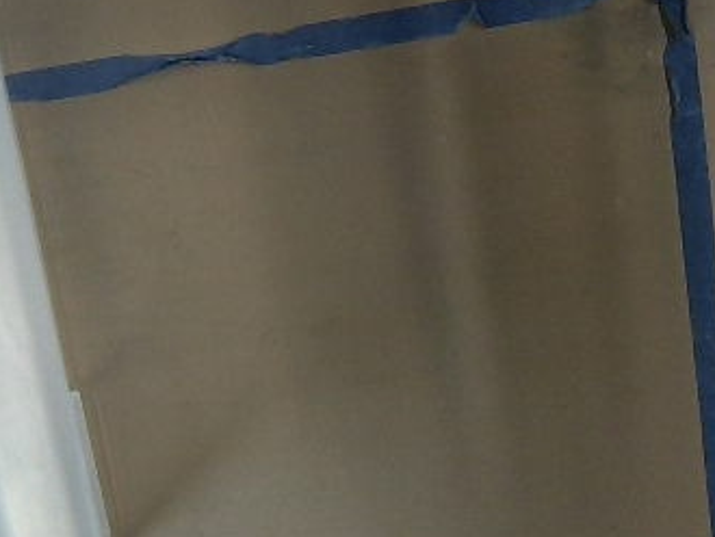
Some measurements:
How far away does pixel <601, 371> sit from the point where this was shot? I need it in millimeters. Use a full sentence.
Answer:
Measured from the camera, pixel <601, 371> is 325 mm away.
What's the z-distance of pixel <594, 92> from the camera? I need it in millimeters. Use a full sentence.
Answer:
From the lens, pixel <594, 92> is about 299 mm away.
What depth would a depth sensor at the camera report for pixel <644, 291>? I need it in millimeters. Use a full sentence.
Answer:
The image puts pixel <644, 291> at a depth of 316 mm.
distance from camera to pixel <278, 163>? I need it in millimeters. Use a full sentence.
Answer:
The distance between the lens and pixel <278, 163> is 315 mm.
